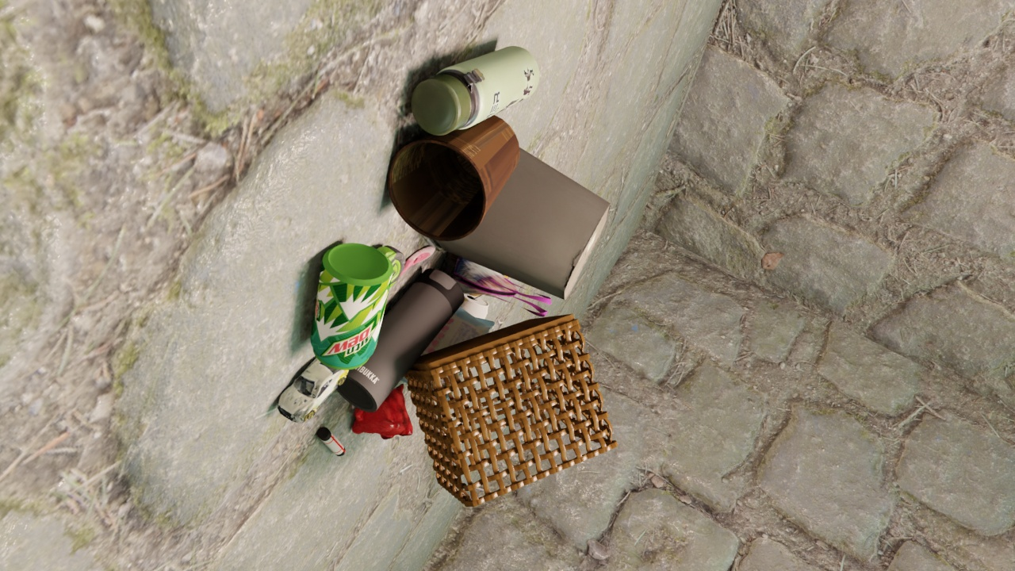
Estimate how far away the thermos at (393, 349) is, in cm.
111.7
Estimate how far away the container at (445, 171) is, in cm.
95.5
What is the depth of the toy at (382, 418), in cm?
124.1
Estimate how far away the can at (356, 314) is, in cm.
88.8
